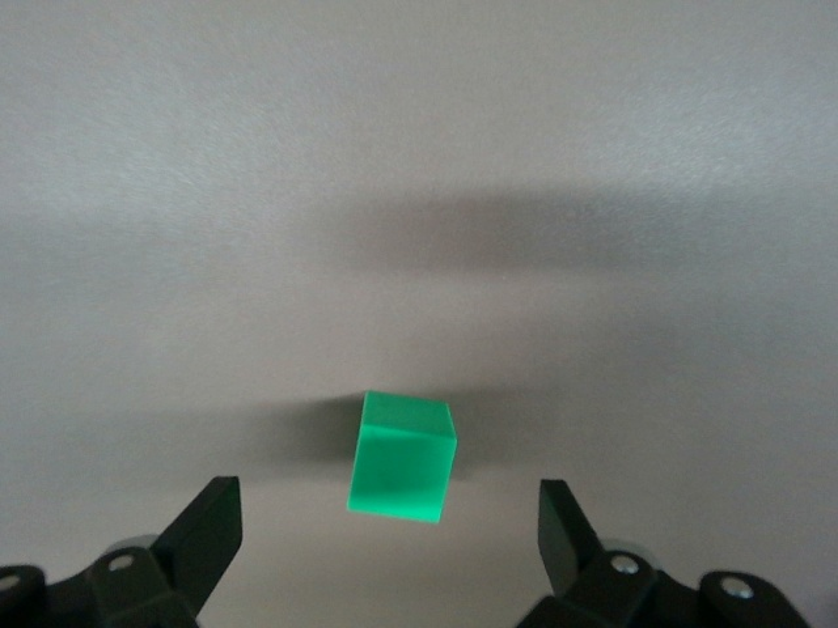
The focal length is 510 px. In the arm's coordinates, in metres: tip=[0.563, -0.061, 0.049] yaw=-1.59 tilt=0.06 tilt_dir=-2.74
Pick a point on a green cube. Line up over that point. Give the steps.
Green cube: at (402, 457)
Going straight down, the gripper lands at: (391, 506)
Offset right in the image ≈ 0.005 m
Offset up in the image ≈ 0.017 m
Image right, in the arm's axes = (cos(yaw), sin(yaw)) = (cos(-1.59), sin(-1.59)) = (-0.019, -1.000)
Image up, in the arm's axes = (-sin(yaw), cos(yaw)) = (1.000, -0.019)
Move = offset right × image right + offset up × image up = 0.005 × (-0.019, -1.000) + 0.017 × (1.000, -0.019) = (0.017, -0.005) m
Goal = tip + move = (0.563, -0.061) + (0.017, -0.005) = (0.580, -0.066) m
Length of the move = √(0.017² + (-0.005)²) = 0.018 m
Lined up to begin with (within 0.02 m)? 0.018 < 0.02, so yes
